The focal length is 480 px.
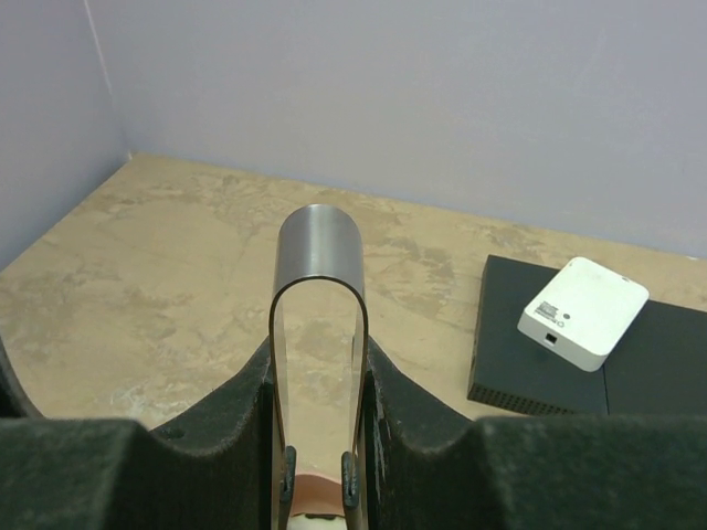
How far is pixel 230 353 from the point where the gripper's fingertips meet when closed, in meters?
0.287

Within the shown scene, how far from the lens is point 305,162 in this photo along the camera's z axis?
1.969ft

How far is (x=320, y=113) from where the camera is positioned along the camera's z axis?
55.3 centimetres

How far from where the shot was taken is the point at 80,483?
0.100 feet

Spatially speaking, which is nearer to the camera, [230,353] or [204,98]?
[230,353]

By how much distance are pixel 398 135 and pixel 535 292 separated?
22.8 cm

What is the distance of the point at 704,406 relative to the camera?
0.373 meters

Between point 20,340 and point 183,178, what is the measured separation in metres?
0.279

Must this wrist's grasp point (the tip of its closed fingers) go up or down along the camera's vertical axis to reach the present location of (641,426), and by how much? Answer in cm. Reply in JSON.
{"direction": "up", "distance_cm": 1.7}

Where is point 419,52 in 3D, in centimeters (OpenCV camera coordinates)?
(6.5, -21.2, 48.3)

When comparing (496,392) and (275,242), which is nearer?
(496,392)

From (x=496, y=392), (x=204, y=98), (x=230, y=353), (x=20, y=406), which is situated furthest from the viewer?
(x=204, y=98)

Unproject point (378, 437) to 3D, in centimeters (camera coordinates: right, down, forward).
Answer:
(0.4, 3.0, 8.3)

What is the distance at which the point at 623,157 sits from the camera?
1.636 feet

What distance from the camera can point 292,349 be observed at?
42.0cm

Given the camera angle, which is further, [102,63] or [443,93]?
[102,63]

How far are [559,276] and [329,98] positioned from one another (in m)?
0.305

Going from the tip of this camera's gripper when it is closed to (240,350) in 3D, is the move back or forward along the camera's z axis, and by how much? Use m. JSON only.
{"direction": "forward", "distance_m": 0.269}

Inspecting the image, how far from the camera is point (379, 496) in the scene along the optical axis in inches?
3.19

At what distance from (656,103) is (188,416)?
0.519m

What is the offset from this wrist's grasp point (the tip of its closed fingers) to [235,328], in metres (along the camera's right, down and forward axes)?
(-0.098, 0.030, 0.287)

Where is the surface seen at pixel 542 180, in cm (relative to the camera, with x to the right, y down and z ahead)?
(20.6, -9.2, 53.6)

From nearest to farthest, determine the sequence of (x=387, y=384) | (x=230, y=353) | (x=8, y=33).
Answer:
(x=387, y=384) → (x=230, y=353) → (x=8, y=33)

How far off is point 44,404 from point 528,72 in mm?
520

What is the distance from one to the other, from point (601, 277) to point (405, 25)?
0.979 feet

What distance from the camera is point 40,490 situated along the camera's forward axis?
3.0cm

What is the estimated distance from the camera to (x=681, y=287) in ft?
1.655
